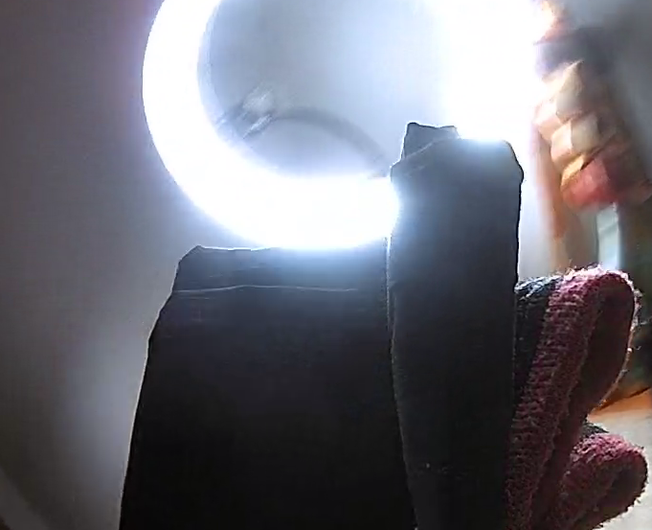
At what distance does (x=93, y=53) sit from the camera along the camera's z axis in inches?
21.33

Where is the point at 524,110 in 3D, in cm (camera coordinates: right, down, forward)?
(13.7, -11.6, 40.9)

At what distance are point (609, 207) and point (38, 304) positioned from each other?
27.42 inches

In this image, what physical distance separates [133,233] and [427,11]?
0.371m

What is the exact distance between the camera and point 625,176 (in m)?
0.352

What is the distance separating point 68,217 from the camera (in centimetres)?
64.1

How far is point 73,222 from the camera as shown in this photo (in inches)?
25.33

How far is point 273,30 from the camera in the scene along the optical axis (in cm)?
45.0

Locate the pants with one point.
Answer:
(452, 338)

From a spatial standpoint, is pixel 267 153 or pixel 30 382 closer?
pixel 267 153

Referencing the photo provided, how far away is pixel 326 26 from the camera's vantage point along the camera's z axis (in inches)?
17.24

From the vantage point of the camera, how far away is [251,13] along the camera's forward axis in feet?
1.469

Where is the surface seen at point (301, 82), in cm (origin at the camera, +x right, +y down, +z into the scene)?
(-2.5, -14.4, 45.9)

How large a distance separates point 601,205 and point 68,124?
522 mm

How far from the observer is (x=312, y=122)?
18.27 inches

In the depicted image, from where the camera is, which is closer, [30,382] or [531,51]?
[531,51]

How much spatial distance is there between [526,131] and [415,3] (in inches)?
5.04
